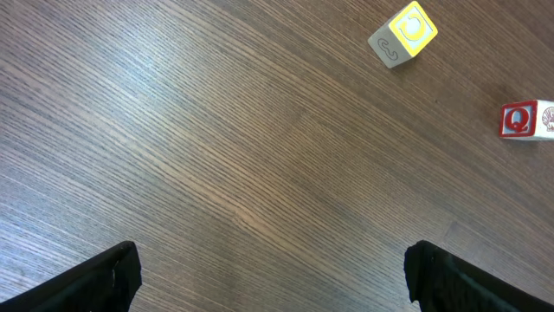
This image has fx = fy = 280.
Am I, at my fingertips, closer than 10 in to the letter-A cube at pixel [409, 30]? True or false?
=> true
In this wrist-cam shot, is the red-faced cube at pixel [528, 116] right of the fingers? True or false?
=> true
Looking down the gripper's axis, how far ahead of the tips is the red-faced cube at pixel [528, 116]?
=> about 149 mm
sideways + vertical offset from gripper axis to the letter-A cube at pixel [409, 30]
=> 93 mm right and 65 mm up
